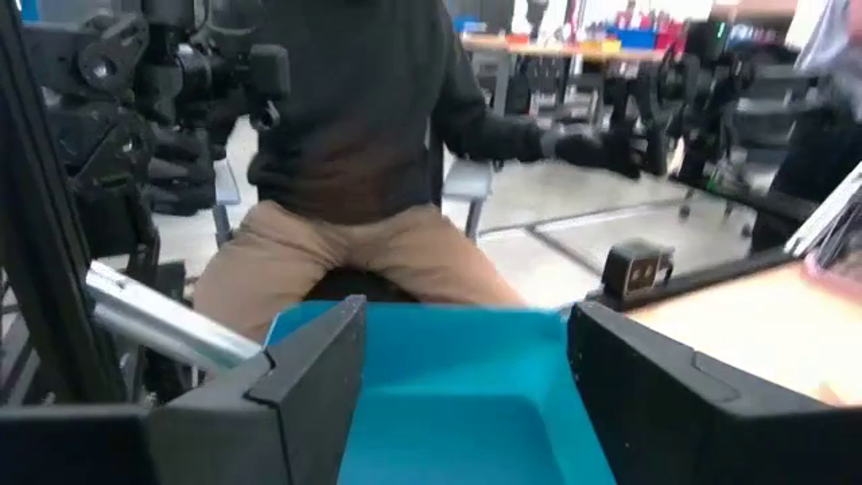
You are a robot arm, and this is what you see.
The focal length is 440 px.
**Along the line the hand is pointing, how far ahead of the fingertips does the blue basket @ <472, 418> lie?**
5.3 inches

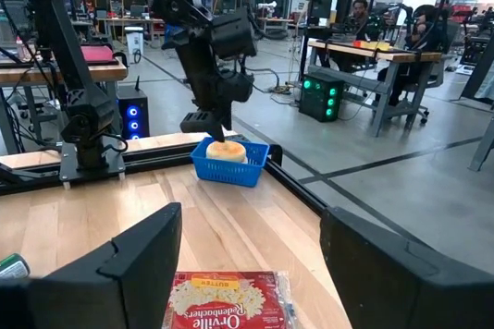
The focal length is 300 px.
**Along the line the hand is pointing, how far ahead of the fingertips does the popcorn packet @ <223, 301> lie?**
7.5 inches

